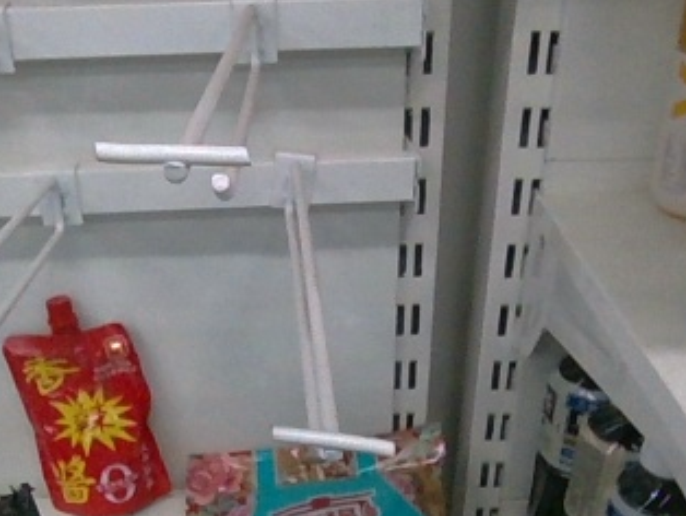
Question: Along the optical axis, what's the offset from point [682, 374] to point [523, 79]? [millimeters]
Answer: 177 mm.

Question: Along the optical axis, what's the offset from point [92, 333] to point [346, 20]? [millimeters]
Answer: -91 mm.

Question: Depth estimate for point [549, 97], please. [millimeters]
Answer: 587 mm.

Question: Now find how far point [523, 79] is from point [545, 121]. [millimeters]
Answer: 33 mm.

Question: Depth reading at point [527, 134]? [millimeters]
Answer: 598 mm.

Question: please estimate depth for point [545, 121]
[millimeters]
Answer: 595 mm.

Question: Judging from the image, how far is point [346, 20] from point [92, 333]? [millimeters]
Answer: 277 mm.

